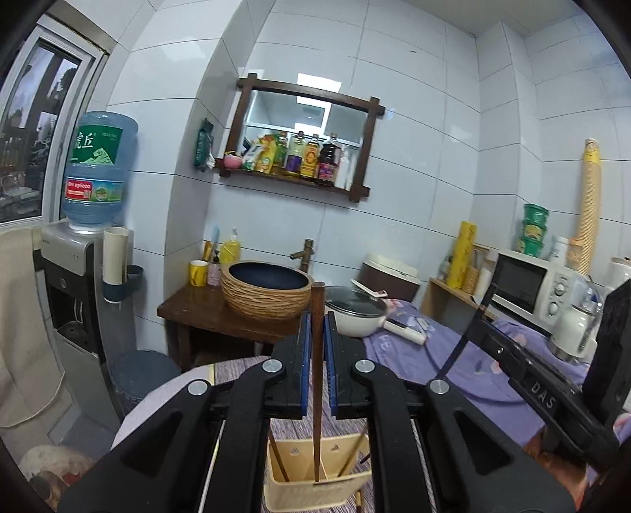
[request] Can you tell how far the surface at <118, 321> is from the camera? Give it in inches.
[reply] 26.7 inches.
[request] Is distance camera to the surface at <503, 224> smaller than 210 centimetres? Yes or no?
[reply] Yes.
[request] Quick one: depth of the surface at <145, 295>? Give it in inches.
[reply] 31.4 inches.
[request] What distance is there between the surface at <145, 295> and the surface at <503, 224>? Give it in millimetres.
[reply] 1706 millimetres.
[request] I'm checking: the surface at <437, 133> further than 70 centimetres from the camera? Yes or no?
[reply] Yes.
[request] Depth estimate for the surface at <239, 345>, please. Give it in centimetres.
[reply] 102.0 centimetres.
